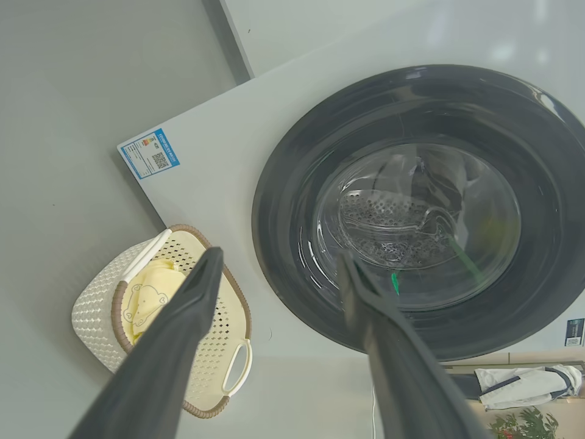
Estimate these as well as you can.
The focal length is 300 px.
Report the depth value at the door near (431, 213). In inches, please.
19.1 inches

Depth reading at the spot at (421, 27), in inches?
13.0 inches

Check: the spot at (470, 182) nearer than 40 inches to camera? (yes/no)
yes

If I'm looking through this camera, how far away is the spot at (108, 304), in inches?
13.5 inches

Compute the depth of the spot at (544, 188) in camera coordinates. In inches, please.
14.9 inches

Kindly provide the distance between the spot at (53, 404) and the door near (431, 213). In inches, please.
24.4 inches

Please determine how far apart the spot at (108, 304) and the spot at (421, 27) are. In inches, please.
18.8 inches

